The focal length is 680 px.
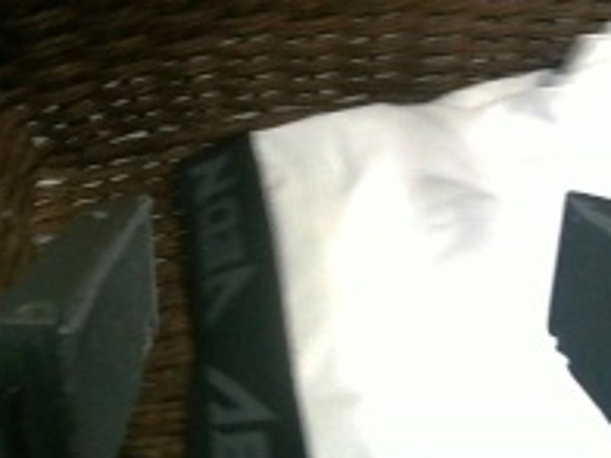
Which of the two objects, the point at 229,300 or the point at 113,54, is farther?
the point at 113,54

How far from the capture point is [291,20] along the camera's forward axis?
255mm

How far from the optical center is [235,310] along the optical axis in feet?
0.739

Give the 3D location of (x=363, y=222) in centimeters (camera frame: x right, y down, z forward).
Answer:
(2.2, -0.3, 26.2)

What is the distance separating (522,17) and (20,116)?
0.679ft

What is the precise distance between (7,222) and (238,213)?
0.085 meters

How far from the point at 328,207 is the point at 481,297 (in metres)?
0.067

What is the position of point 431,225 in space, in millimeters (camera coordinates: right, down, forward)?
(48, -1, 258)

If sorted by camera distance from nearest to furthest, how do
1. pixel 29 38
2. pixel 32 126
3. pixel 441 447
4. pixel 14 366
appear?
1. pixel 14 366
2. pixel 441 447
3. pixel 29 38
4. pixel 32 126

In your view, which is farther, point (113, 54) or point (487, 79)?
point (487, 79)

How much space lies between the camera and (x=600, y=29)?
286mm

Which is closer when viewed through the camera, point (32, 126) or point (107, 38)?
point (107, 38)

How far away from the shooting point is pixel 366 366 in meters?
0.231

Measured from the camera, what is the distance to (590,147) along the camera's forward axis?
0.870 feet

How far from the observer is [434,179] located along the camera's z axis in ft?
0.883

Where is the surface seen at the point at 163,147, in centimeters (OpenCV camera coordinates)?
(-6.2, -3.5, 29.2)

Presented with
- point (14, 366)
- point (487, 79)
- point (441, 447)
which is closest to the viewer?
point (14, 366)

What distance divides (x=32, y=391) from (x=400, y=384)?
0.570ft

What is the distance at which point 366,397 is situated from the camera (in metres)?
0.225

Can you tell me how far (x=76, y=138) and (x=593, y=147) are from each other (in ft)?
0.690

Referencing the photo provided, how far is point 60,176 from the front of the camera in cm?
28.7

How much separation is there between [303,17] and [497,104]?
0.300 ft

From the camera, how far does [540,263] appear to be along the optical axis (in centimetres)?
24.5
